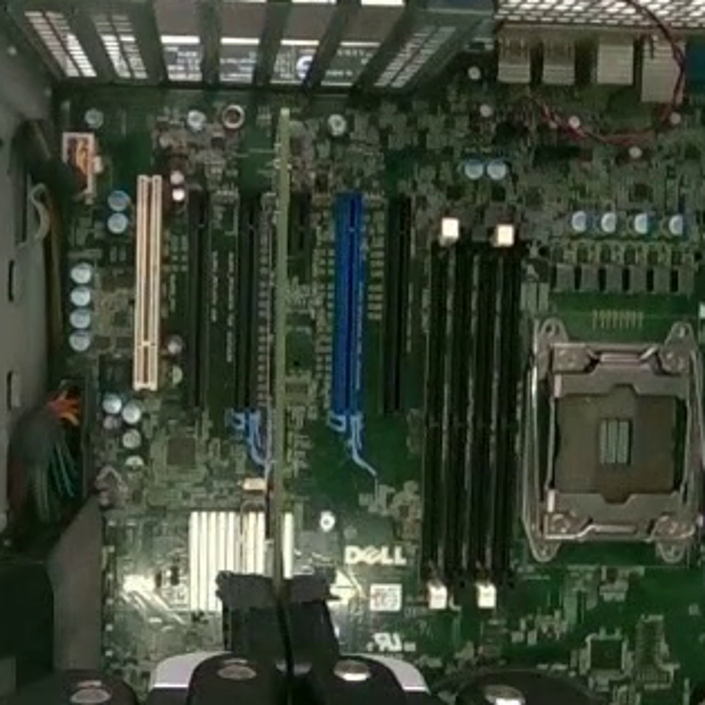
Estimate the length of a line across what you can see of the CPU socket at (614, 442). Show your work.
Real span: about 8.2 cm
Edge pixels: (613, 539), (617, 343)
Span in pixels = sqrt((617 - 613)^2 + (539 - 343)^2) = 196 px
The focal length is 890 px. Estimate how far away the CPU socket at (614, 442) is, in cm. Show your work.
Distance = focal length * real span / span in pixels = 890 * 8.2 / 196 = 37.2 cm
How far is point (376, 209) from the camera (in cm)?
36.8
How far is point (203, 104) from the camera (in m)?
0.36
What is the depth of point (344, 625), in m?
0.37
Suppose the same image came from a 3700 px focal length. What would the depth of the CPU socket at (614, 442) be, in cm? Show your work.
Distance = focal length * real span / span in pixels = 3700 * 8.2 / 196 = 154.8 cm
